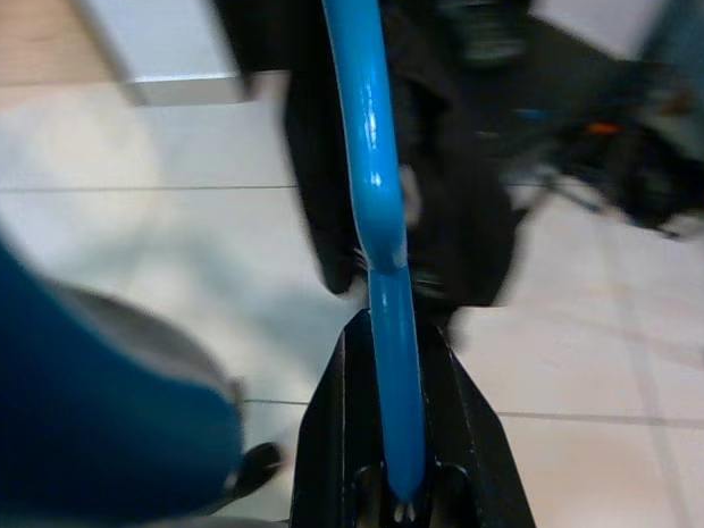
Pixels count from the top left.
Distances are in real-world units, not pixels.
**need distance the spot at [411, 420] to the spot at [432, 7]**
I'd say 96.2 centimetres.

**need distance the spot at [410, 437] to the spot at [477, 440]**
I'd say 1.0 centimetres.

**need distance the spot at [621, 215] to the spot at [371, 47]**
I'd say 110.9 centimetres.

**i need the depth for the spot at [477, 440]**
Approximately 6.7 centimetres.

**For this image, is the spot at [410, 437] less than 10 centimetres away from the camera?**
Yep.

